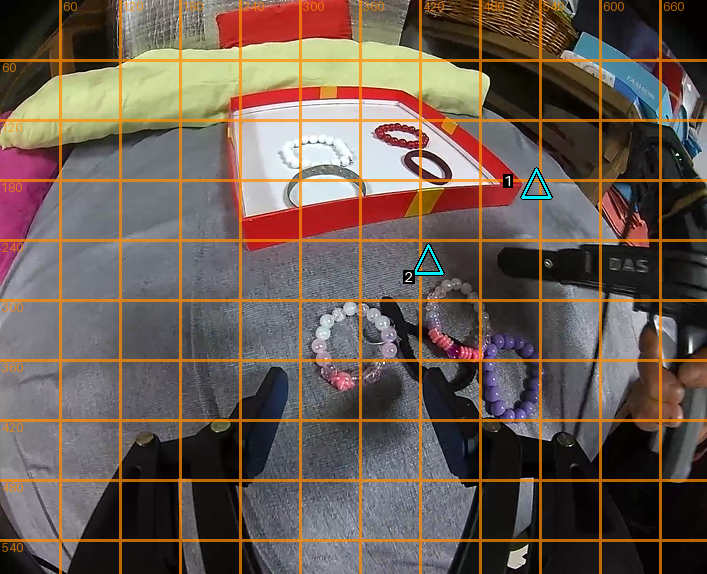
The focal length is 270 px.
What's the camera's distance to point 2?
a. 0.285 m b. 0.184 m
b.
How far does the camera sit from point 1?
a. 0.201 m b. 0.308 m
b.
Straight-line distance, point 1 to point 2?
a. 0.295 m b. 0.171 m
a.
